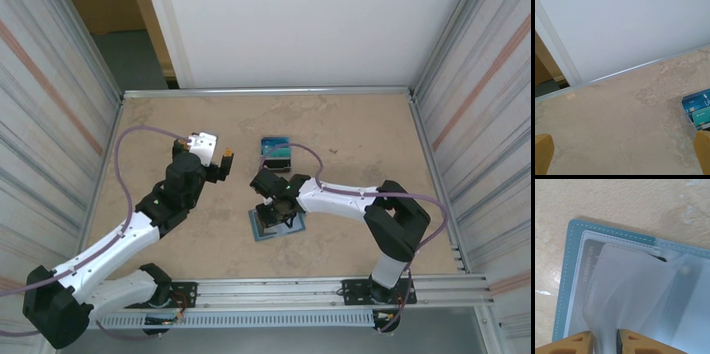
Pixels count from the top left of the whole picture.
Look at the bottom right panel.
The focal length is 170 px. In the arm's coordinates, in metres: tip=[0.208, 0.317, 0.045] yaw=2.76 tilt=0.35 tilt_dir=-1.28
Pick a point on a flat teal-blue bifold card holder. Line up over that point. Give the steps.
Flat teal-blue bifold card holder: pixel (563, 286)
Where the gripper would land: (607, 334)
Offset right in the image ~ -0.041 m
Offset up in the image ~ 0.019 m
Image right, in the arm's axes = (cos(yaw), sin(yaw)) = (cos(2.76), sin(2.76)) = (-0.928, 0.372)
Image up, in the arm's axes = (-sin(yaw), cos(yaw)) = (-0.372, -0.928)
Move = offset right * image right + offset up * image up = -0.041 * (-0.928, 0.372) + 0.019 * (-0.372, -0.928) = (0.031, -0.033) m
New position = tip + move = (0.208, 0.317) + (0.031, -0.033) = (0.239, 0.284) m
Distance to move = sqrt(0.031**2 + (-0.033)**2) = 0.045 m
Lined up already (within 0.02 m)? 0.045 >= 0.02, so no
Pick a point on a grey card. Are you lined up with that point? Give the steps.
Grey card: pixel (587, 263)
Where the gripper would land: (607, 334)
Offset right in the image ~ -0.022 m
Offset up in the image ~ 0.038 m
Image right, in the arm's axes = (cos(yaw), sin(yaw)) = (cos(2.76), sin(2.76)) = (-0.928, 0.372)
Image up, in the arm's axes = (-sin(yaw), cos(yaw)) = (-0.372, -0.928)
Move = offset right * image right + offset up * image up = -0.022 * (-0.928, 0.372) + 0.038 * (-0.372, -0.928) = (0.006, -0.043) m
New position = tip + move = (0.208, 0.317) + (0.006, -0.043) = (0.214, 0.274) m
Distance to move = sqrt(0.006**2 + (-0.043)**2) = 0.043 m
Lined up (within 0.02 m)? 0.043 >= 0.02, so no
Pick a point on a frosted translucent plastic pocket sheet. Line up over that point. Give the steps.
Frosted translucent plastic pocket sheet: pixel (632, 286)
Where the gripper would land: (607, 334)
Offset right in the image ~ 0.011 m
Offset up in the image ~ 0.023 m
Image right, in the arm's axes = (cos(yaw), sin(yaw)) = (cos(2.76), sin(2.76)) = (-0.928, 0.372)
Image up, in the arm's axes = (-sin(yaw), cos(yaw)) = (-0.372, -0.928)
Move = offset right * image right + offset up * image up = 0.011 * (-0.928, 0.372) + 0.023 * (-0.372, -0.928) = (-0.019, -0.017) m
New position = tip + move = (0.208, 0.317) + (-0.019, -0.017) = (0.189, 0.300) m
Distance to move = sqrt((-0.019)**2 + (-0.017)**2) = 0.025 m
Lined up already (within 0.02 m)? 0.025 >= 0.02, so no
